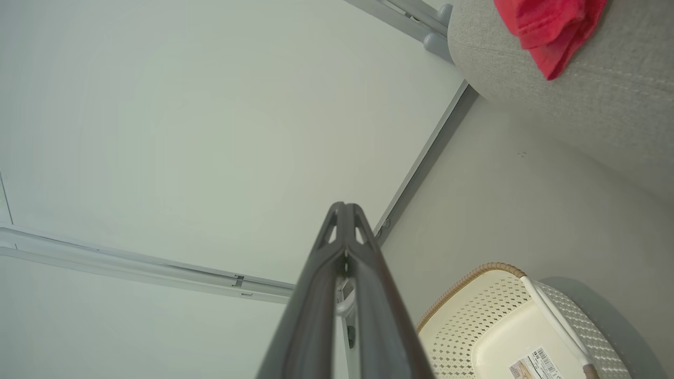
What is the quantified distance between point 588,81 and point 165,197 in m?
0.94

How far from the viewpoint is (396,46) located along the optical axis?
2.117ft

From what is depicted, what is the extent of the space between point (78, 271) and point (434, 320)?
0.97m

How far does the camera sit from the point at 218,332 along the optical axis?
755 mm

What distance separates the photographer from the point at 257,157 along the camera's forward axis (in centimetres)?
76.1

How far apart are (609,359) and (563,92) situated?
1.033ft

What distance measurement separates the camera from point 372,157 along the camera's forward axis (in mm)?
795

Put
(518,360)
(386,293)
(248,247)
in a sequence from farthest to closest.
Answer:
(248,247) > (518,360) > (386,293)

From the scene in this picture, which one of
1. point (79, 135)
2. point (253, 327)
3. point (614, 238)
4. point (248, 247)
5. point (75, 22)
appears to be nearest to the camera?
point (614, 238)

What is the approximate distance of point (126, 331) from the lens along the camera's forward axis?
2.160ft

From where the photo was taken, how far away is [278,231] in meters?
0.91

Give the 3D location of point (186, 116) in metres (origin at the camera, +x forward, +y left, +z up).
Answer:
(0.678, 0.396, 0.192)

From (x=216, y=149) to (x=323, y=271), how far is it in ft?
2.48

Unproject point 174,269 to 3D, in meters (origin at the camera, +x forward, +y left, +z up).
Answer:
(0.885, 0.559, -0.281)

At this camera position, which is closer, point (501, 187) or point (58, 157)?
point (501, 187)

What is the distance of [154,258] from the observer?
90.2 centimetres

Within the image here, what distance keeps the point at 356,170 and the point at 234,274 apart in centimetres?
61.8

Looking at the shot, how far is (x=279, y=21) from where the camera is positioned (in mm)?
597

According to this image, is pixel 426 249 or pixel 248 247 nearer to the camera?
pixel 426 249

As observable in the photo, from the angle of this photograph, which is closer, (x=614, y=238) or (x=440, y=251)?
(x=614, y=238)

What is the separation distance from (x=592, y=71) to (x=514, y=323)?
456mm

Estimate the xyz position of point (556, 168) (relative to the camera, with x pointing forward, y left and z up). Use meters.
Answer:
(0.482, -0.421, 0.040)

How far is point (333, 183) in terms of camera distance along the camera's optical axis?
0.83 metres
